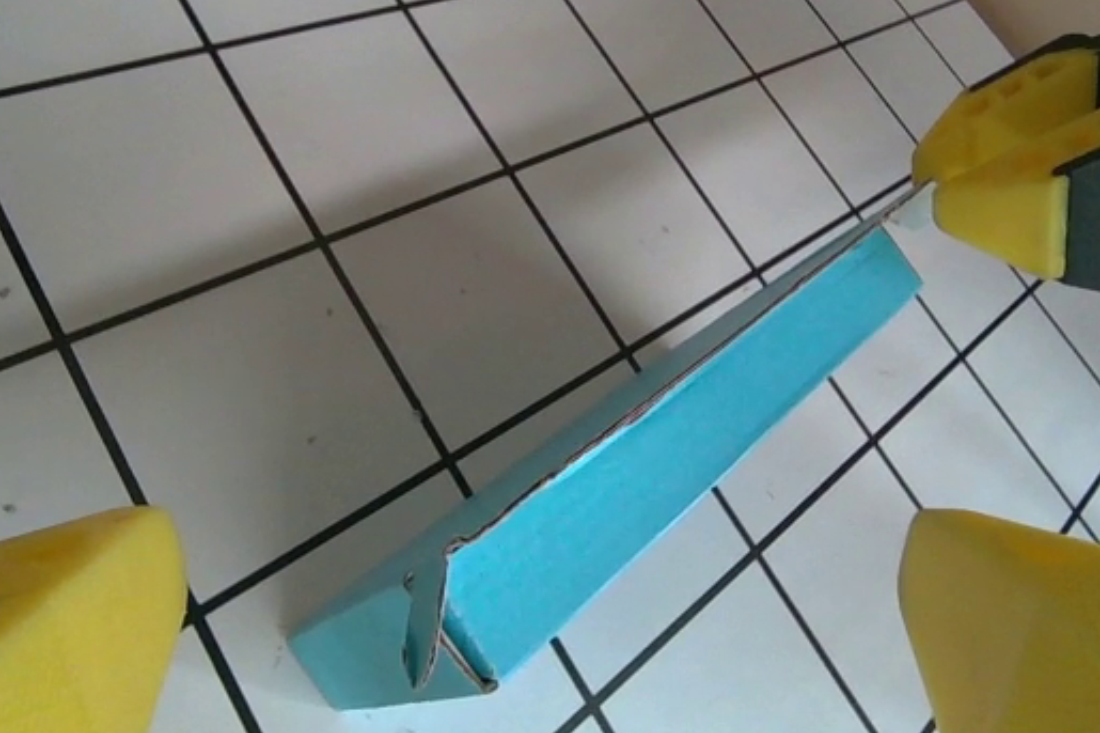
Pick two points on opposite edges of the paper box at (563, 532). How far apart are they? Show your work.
Actual span: about 22.9 cm
Endpoints: (333, 704), (912, 273)
Span in pixels = sqrt((912 - 333)^2 + (704 - 273)^2) = 722 px
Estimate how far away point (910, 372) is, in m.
0.451
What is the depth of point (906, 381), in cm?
44.6
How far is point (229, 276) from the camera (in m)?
0.317
